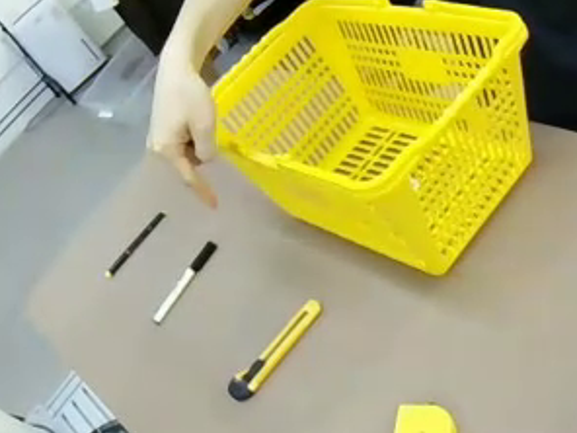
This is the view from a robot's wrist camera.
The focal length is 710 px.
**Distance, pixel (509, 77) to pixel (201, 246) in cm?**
51 centimeters.

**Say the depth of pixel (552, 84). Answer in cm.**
92 centimeters.

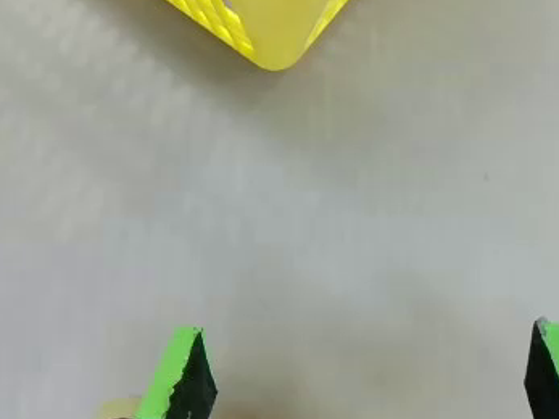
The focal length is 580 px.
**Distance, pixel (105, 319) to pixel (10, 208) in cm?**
7 centimeters.

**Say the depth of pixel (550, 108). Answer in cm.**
26 centimeters.

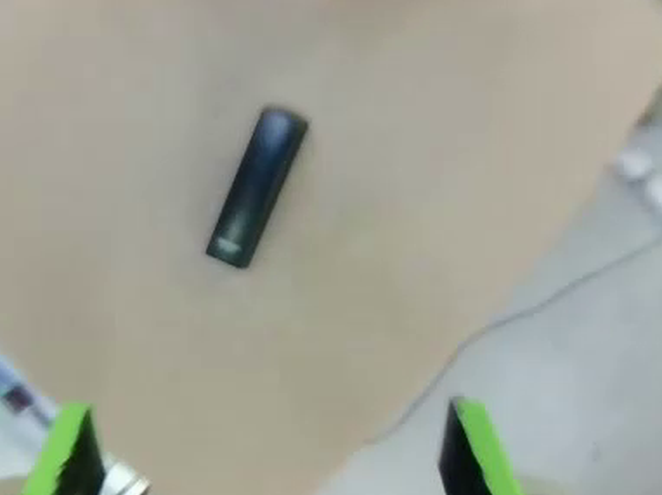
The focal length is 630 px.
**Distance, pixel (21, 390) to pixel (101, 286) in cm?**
24 centimeters.

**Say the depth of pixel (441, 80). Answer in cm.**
46 centimeters.

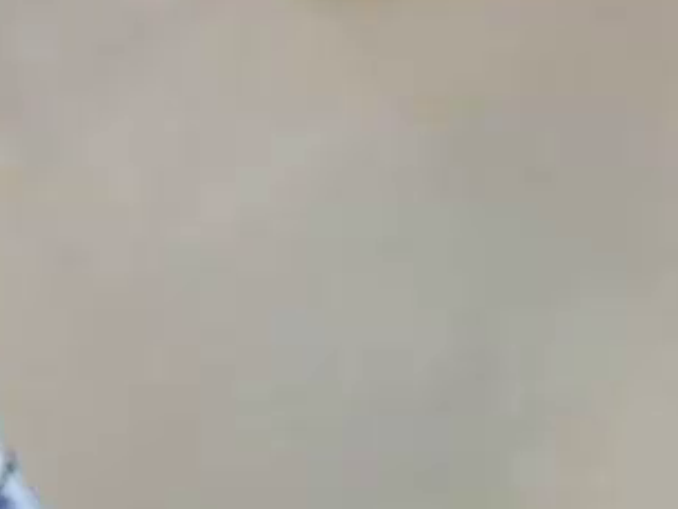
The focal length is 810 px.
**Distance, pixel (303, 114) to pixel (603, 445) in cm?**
27 centimeters.

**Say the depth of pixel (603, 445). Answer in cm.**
43 centimeters.

